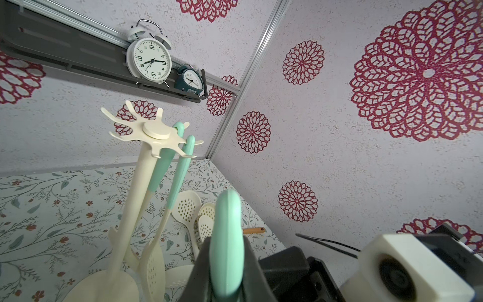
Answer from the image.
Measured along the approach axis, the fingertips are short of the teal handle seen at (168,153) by 11cm.
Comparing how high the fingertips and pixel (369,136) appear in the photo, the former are lower.
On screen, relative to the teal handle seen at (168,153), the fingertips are lower.
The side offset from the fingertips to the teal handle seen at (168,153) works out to 7cm to the left.
